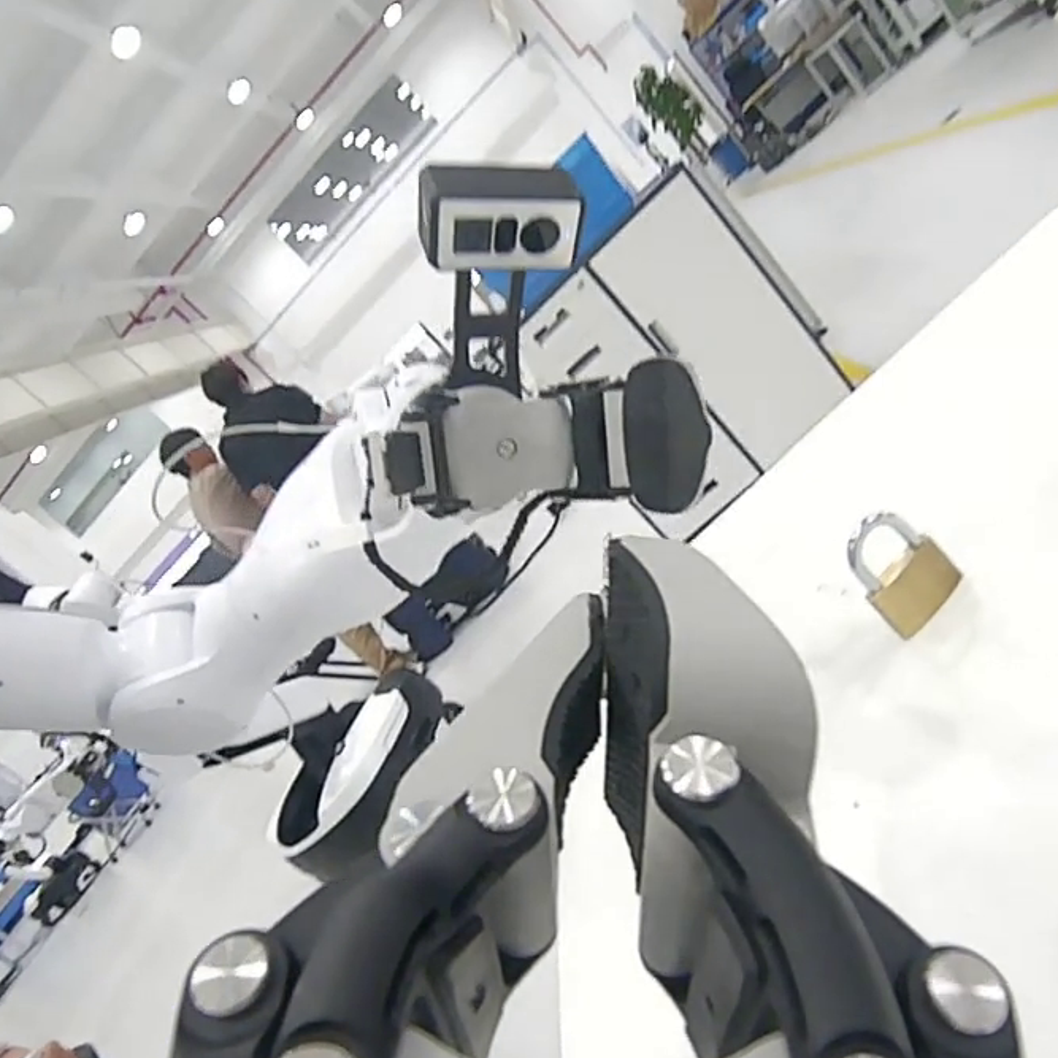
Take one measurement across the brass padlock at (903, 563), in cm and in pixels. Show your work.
Physical span: about 4.4 cm
Opposite edges: (866, 600), (929, 538)
Apparent span = sqrt((929 - 866)^2 + (600 - 538)^2) = 88 px
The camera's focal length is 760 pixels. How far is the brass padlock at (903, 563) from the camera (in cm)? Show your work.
Depth = focal length * physical span / apparent span = 760 * 4.4 / 88 = 38.0 cm
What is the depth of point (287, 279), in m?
5.701
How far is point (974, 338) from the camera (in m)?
0.528
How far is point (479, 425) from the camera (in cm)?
31.0
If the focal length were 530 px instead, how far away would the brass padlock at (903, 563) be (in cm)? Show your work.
Depth = focal length * physical span / apparent span = 530 * 4.4 / 88 = 26.5 cm
